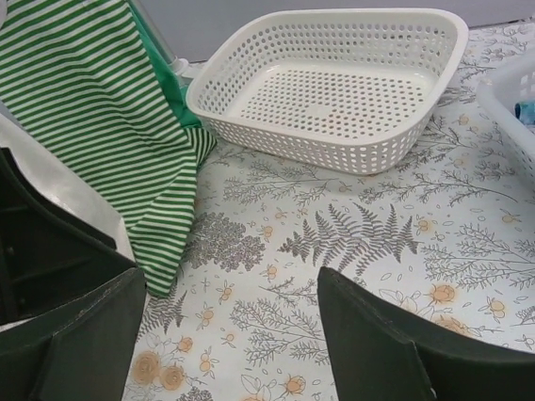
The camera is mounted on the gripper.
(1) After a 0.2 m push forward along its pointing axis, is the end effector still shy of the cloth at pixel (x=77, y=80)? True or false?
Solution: true
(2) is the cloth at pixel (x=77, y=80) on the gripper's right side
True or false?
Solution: false
